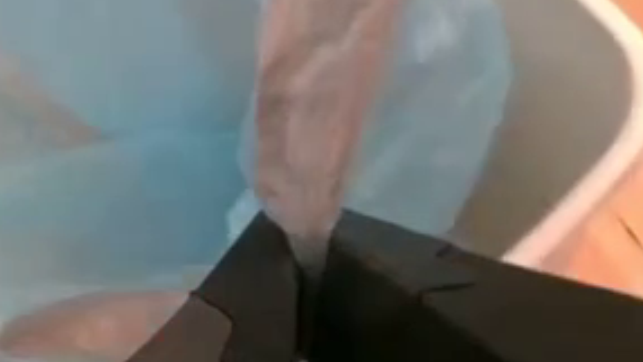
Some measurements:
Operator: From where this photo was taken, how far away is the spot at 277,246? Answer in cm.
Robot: 8.9 centimetres.
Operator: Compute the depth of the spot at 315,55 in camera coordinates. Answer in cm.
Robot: 9.0 centimetres.
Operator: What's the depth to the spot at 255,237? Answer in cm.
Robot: 9.2 centimetres.
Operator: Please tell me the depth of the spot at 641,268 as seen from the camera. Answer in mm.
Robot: 424 millimetres.
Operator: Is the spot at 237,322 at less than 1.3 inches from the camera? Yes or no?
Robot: No.
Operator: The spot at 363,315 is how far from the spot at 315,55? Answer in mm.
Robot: 33 millimetres.
